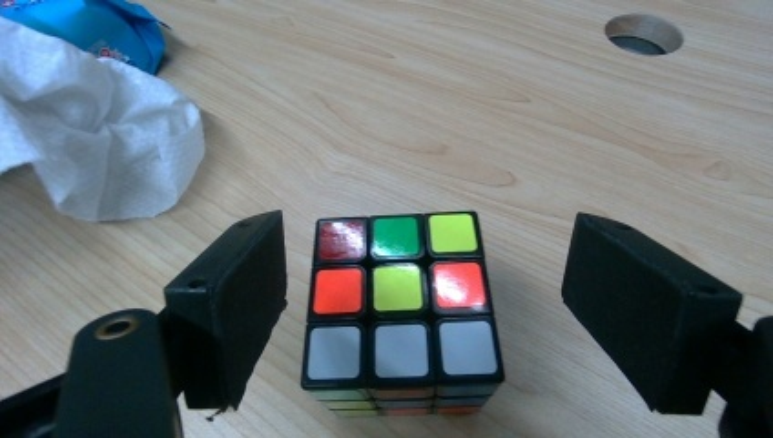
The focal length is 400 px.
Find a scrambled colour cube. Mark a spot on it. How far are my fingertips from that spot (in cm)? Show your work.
Where the fingertips would meet: pixel (417, 241), depth ≈ 11.2 cm
Scrambled colour cube: pixel (401, 292), depth ≈ 11.8 cm
Ahead = object depth - fingertip depth = 11.8 - 11.2 = 0.6 cm
Right of the fingertips ≈ -0.4 cm
Down from the fingertips ≈ 1.6 cm
Total distance = √(ahead² + right² + down²) = √(0.6² + (-0.4)² + 1.6²) = 1.8 cm
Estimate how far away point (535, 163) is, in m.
0.216
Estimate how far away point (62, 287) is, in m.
0.191
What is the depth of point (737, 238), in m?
0.184
